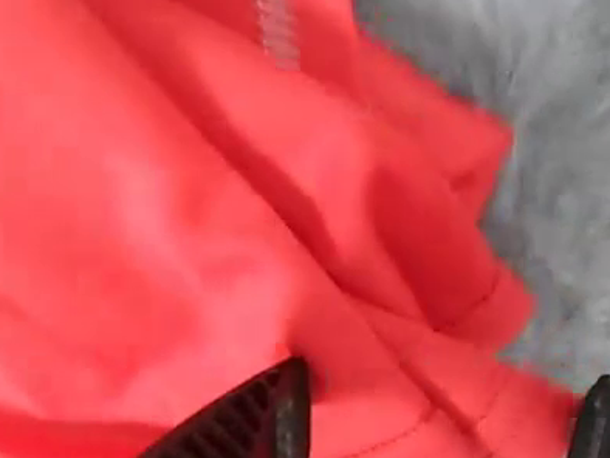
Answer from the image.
Question: Give me the range from the camera to the spot at pixel column 497, row 175. Use centimeters. A rough figure will do.
Answer: 14 cm

Question: For the spot at pixel column 3, row 430 and the spot at pixel column 246, row 59, which is farther from the camera?
Answer: The spot at pixel column 3, row 430

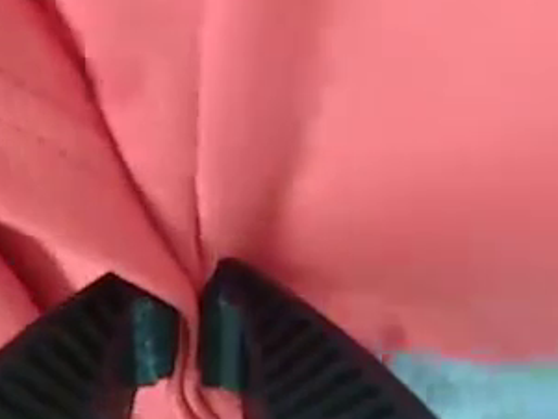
Question: Give me the range from the camera to the spot at pixel column 28, row 412. Use centimeters. A rough figure will do.
Answer: 10 cm

Question: For the spot at pixel column 273, row 147 and the spot at pixel column 410, row 375, which is farther from the camera?
Answer: The spot at pixel column 410, row 375

